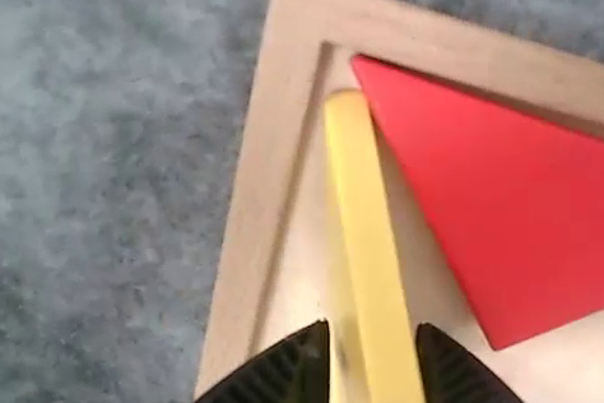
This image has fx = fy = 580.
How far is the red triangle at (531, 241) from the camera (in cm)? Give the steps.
True size ~ 5.0 cm
Opposite edges: (494, 347), (570, 131)
Size in the image = sqrt((570 - 494)**2 + (347 - 131)**2) = 229 px
Depth = focal length * true size / size in the image = 580 * 5.0 / 229 = 12.7 cm
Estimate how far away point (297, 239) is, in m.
0.133
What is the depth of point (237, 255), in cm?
13.1
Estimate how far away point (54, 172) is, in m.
0.132
